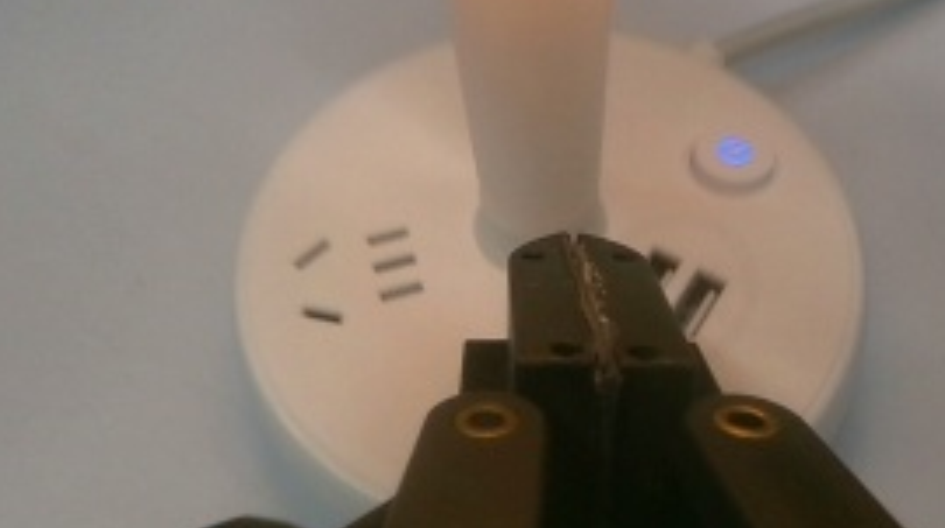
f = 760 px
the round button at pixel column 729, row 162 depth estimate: 14.5 cm
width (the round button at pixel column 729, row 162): 1.6 cm
